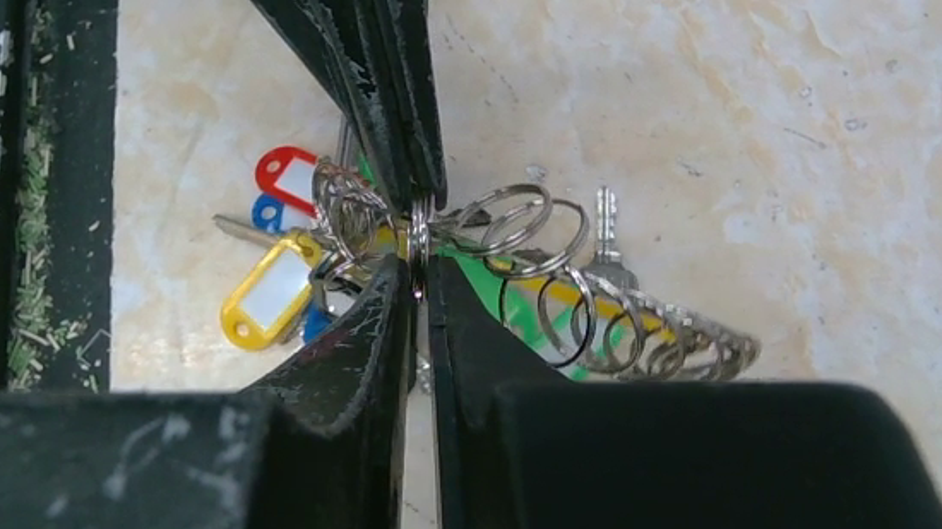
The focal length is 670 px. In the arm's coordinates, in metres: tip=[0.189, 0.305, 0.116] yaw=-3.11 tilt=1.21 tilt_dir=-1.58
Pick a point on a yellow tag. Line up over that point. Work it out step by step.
Yellow tag: pixel (268, 302)
Going straight down, the gripper lands at: (397, 329)
Error right in the image ≈ -0.046 m
Error up in the image ≈ 0.006 m
Image right, in the arm's axes = (cos(yaw), sin(yaw)) = (cos(-3.11), sin(-3.11)) = (-1.000, -0.032)
Image up, in the arm's axes = (-sin(yaw), cos(yaw)) = (0.032, -1.000)
Move = error right × image right + error up × image up = -0.046 × (-1.000, -0.032) + 0.006 × (0.032, -1.000) = (0.046, -0.005) m
New position = tip + move = (0.189, 0.305) + (0.046, -0.005) = (0.235, 0.300) m
Distance to move = √(0.046² + (-0.005)²) = 0.046 m
Lined up already (within 0.02 m)? 0.046 ≥ 0.02, so no
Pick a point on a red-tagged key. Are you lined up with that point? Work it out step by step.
Red-tagged key: pixel (283, 170)
Going straight down, the gripper lands at: (397, 329)
Error right in the image ≈ -0.046 m
Error up in the image ≈ 0.058 m
Image right, in the arm's axes = (cos(yaw), sin(yaw)) = (cos(-3.11), sin(-3.11)) = (-1.000, -0.032)
Image up, in the arm's axes = (-sin(yaw), cos(yaw)) = (0.032, -1.000)
Move = error right × image right + error up × image up = -0.046 × (-1.000, -0.032) + 0.058 × (0.032, -1.000) = (0.048, -0.057) m
New position = tip + move = (0.189, 0.305) + (0.048, -0.057) = (0.237, 0.248) m
Distance to move = √(0.048² + (-0.057)²) = 0.075 m
Lined up (within 0.02 m)? 0.075 ≥ 0.02, so no
